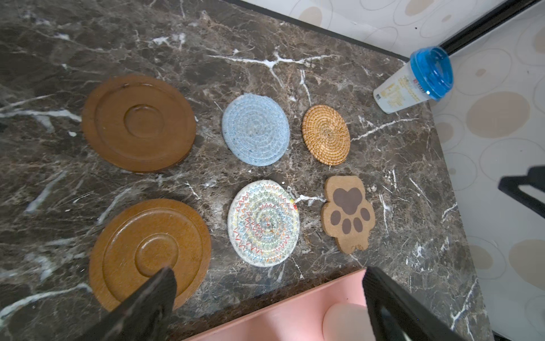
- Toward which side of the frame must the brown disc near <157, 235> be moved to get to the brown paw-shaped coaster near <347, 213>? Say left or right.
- right
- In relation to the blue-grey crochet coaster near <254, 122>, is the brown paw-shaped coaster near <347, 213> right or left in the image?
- right
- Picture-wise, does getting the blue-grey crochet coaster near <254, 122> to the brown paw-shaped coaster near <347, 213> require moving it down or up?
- down
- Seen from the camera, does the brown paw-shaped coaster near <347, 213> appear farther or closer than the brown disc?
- farther
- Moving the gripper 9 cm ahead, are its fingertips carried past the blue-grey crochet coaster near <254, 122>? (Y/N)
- N
